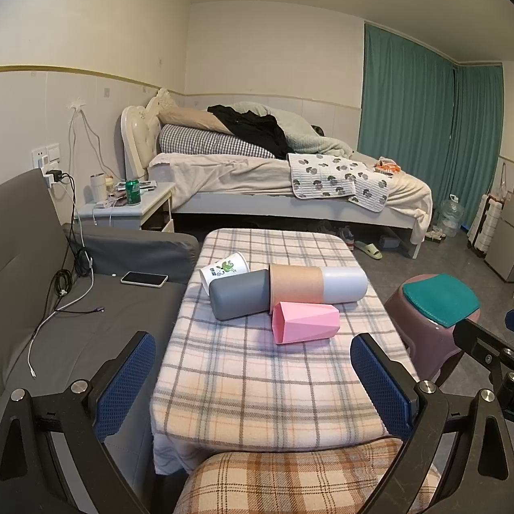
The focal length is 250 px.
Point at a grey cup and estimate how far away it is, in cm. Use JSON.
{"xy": [239, 294], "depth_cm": 39.6}
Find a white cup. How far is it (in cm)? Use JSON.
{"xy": [344, 283], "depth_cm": 42.8}
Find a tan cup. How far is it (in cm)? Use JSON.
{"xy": [295, 283], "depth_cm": 39.4}
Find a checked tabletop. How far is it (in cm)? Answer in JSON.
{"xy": [261, 384], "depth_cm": 31.3}
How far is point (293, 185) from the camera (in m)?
1.429
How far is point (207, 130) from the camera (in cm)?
153.2
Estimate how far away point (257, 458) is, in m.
0.214
